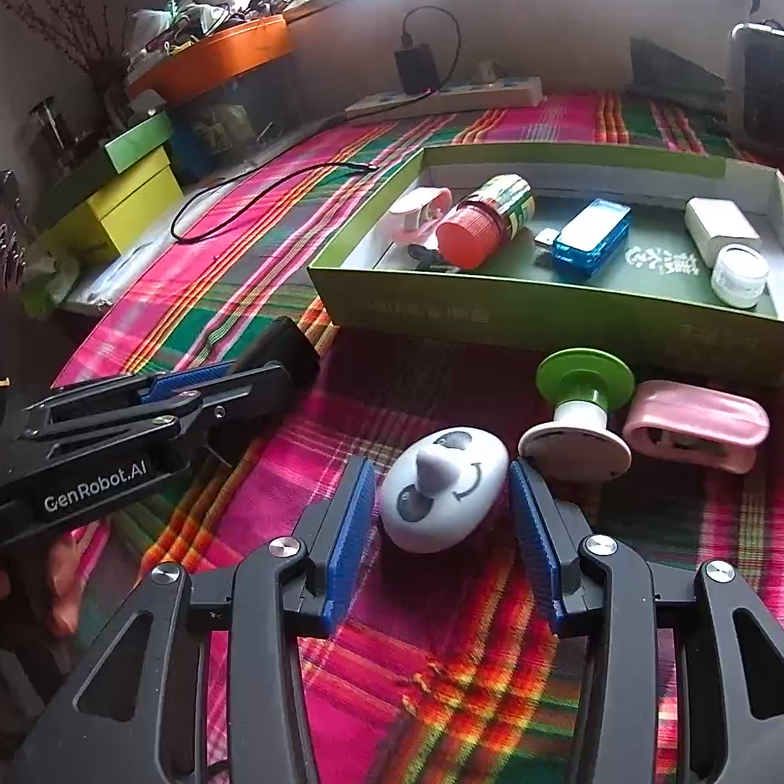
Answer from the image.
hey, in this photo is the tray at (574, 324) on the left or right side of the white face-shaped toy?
right

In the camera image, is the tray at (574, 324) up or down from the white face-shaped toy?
up

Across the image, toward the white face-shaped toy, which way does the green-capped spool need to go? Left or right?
left

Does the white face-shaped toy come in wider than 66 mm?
Nope

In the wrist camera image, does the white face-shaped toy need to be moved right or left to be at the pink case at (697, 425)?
right

